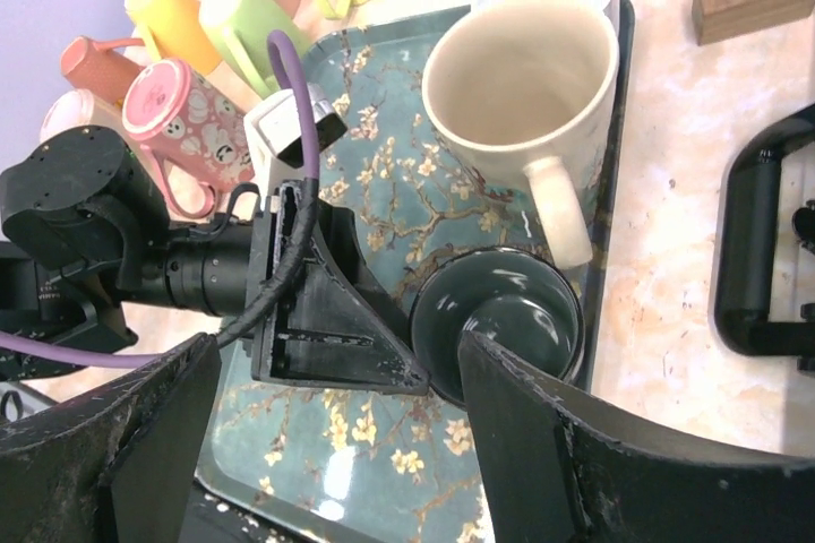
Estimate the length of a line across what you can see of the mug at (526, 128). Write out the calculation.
True span ~ 9.1 cm
Endpoints: (427, 114), (606, 140)
Span in the image = sqrt((606 - 427)**2 + (140 - 114)**2) = 181 px
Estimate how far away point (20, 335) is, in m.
0.26
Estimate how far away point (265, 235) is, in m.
0.26
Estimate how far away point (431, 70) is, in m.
0.26
